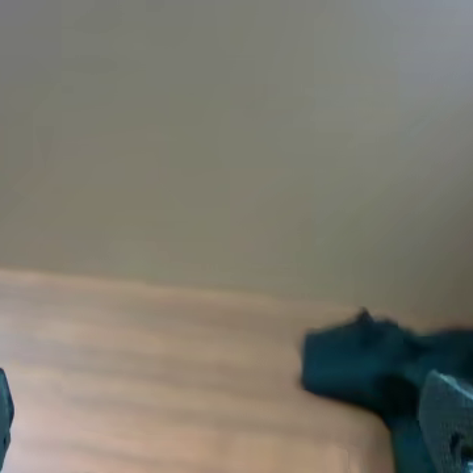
Along the gripper's pointing direction, the black fabric near (368, 361) lies ahead of the fingertips by 10.6 in.
Compared with the jaws, the black fabric near (368, 361) is off to the right.
